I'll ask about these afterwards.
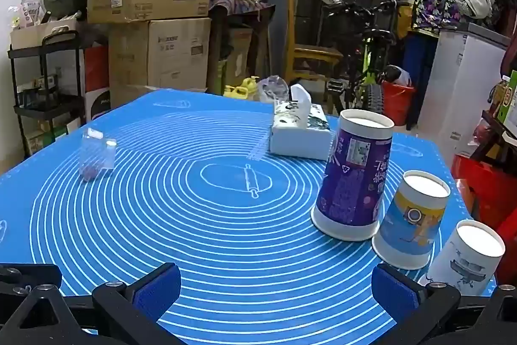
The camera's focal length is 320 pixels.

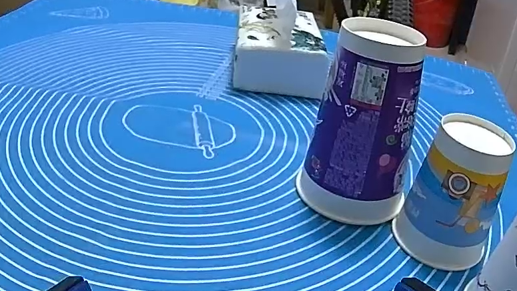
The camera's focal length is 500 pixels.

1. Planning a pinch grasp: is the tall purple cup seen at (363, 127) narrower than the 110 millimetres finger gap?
Yes.
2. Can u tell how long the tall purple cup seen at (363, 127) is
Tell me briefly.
Best guess, 139 millimetres.
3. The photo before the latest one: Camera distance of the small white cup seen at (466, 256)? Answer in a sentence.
It's roughly 222 millimetres from the lens.
